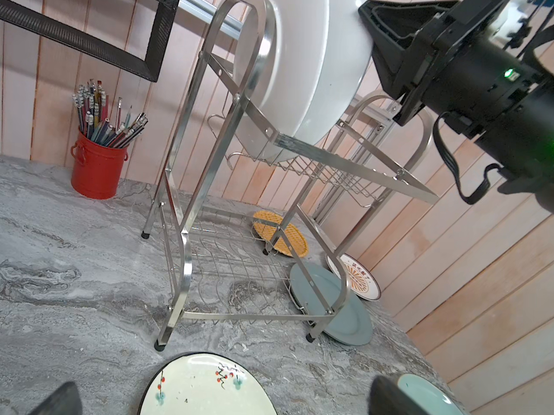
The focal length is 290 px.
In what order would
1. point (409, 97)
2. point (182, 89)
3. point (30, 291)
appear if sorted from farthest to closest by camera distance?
1. point (182, 89)
2. point (30, 291)
3. point (409, 97)

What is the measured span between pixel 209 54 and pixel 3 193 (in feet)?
1.366

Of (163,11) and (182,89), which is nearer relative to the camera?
(163,11)

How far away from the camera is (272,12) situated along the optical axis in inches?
11.85

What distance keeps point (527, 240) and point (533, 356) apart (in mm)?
232

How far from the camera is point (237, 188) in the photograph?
895 mm

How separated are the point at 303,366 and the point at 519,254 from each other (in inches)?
22.45

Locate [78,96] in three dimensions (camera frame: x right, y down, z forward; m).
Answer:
(-0.342, -0.180, 0.460)

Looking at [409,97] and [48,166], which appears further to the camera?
[48,166]

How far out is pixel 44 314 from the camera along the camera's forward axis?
330mm

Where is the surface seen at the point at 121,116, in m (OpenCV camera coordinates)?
(-0.349, -0.189, 0.611)

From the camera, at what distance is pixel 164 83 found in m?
0.627

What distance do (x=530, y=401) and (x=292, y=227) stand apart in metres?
0.621

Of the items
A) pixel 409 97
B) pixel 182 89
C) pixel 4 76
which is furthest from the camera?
pixel 182 89

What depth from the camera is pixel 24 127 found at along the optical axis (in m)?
0.515

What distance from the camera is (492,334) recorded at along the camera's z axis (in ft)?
2.505

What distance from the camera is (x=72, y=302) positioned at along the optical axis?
1.190ft

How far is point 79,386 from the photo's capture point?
0.969 feet

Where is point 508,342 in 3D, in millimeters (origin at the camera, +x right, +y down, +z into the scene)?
(510, 290, 743)

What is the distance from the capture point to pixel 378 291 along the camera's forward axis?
88.1 cm

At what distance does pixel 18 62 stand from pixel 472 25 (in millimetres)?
653

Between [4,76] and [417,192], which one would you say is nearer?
[417,192]

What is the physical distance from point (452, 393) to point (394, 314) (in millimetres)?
211
